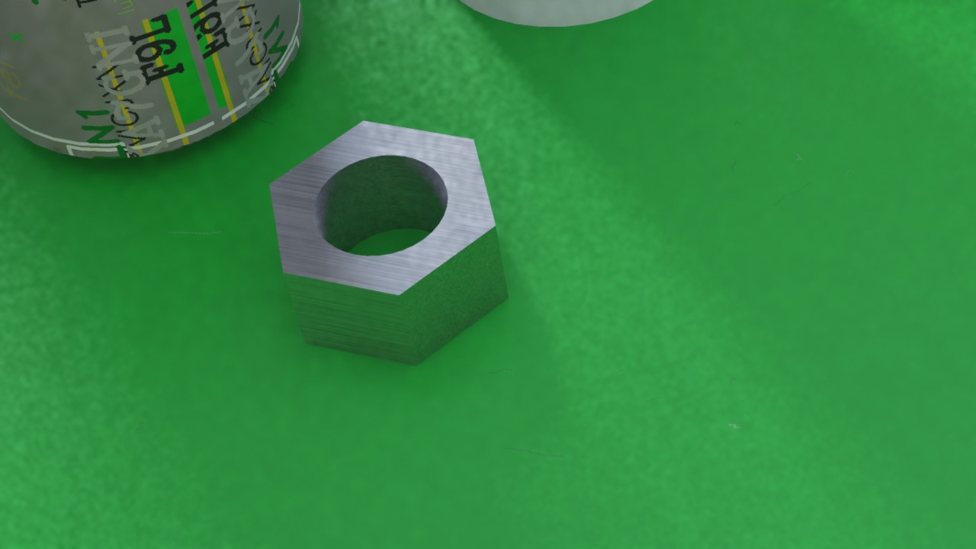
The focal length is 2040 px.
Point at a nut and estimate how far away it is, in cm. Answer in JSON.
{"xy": [370, 203], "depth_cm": 38.4}
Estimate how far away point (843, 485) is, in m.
0.341
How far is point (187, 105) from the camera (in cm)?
39.8
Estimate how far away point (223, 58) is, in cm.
39.6
